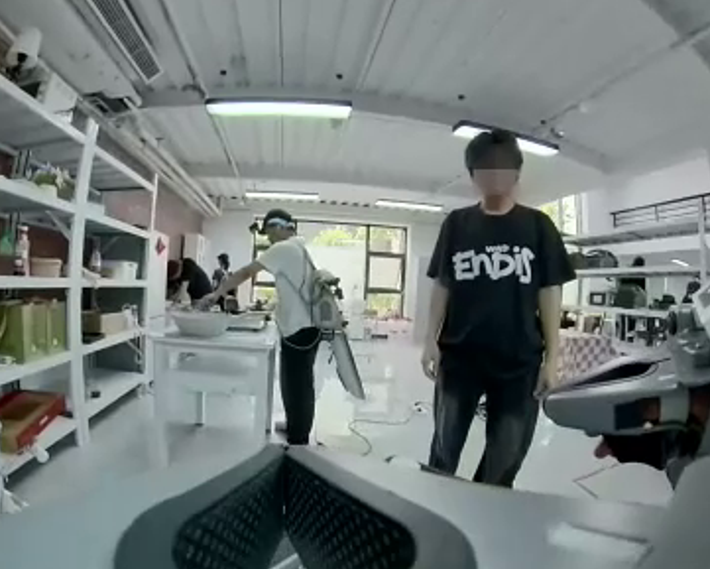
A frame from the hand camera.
<question>What's the depth of the spot at column 451, row 117 in this frame?</question>
<answer>The spot at column 451, row 117 sits about 2.79 metres away.</answer>
<question>hey which is further back, the spot at column 30, row 164 or the spot at column 136, row 170</question>
<answer>The spot at column 136, row 170 is more distant.</answer>
<question>Which has the lower depth value, the spot at column 69, row 103 or the spot at column 242, row 132?</question>
<answer>I'd say the spot at column 69, row 103.</answer>
